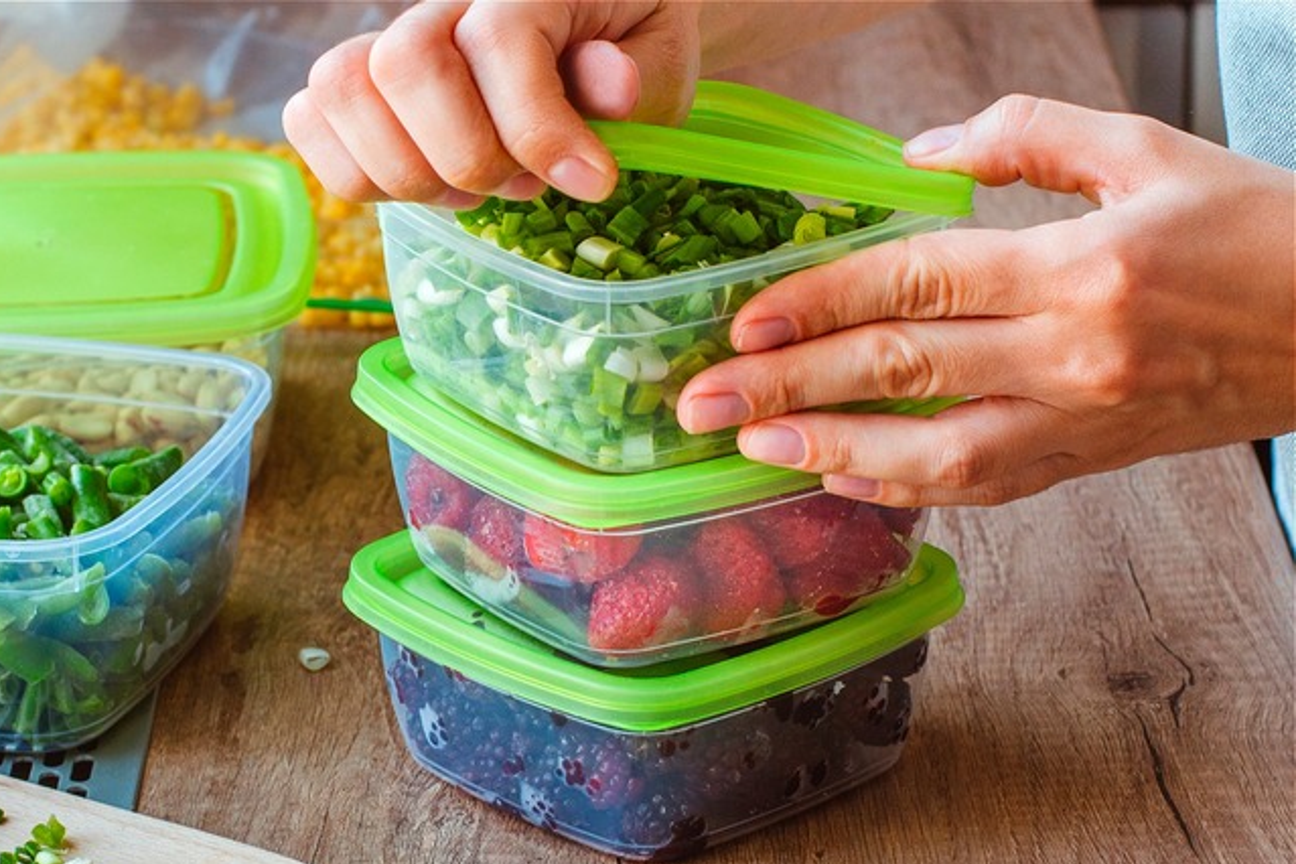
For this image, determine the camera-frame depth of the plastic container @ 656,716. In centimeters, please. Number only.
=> 64.5
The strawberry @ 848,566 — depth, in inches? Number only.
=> 25.9
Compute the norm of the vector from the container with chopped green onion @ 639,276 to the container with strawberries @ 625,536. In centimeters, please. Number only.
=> 6.2
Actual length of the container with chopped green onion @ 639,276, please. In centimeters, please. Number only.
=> 13.7
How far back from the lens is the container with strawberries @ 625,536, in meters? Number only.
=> 0.640
